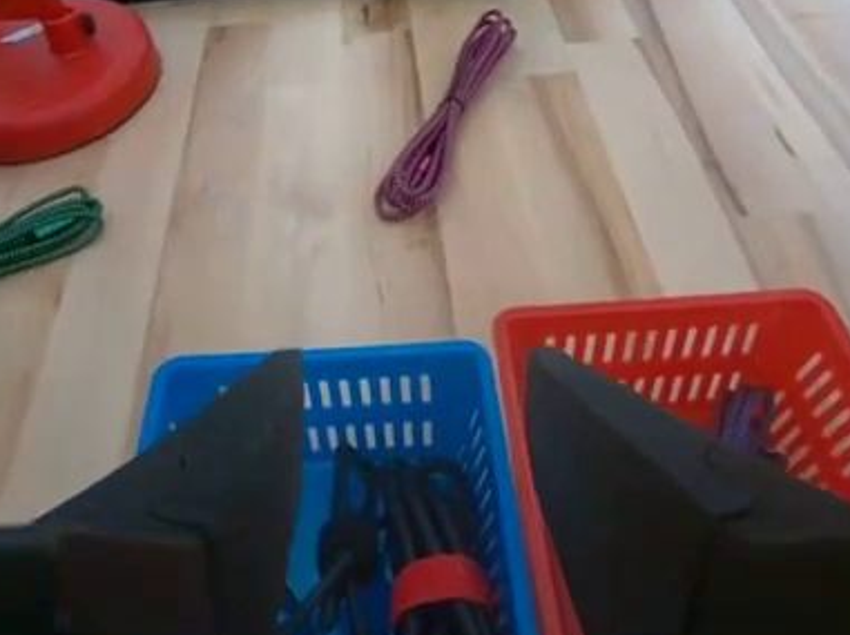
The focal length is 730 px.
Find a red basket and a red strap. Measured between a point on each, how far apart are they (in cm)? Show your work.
Red basket: pixel (681, 348), depth ~ 25.6 cm
Red strap: pixel (438, 580), depth ~ 20.0 cm
Gap across the image ~ 10.9 cm
Depth gap = 25.6 - 20.0 = 5.6 cm
Total distance = sqrt(gap across the image**2 + depth gap**2) = sqrt(10.9**2 + 5.6**2) = 12.3 cm
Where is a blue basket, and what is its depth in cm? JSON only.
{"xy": [398, 402], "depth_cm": 25.6}
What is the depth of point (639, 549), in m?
0.074
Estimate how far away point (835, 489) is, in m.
0.231
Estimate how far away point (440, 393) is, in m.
0.252
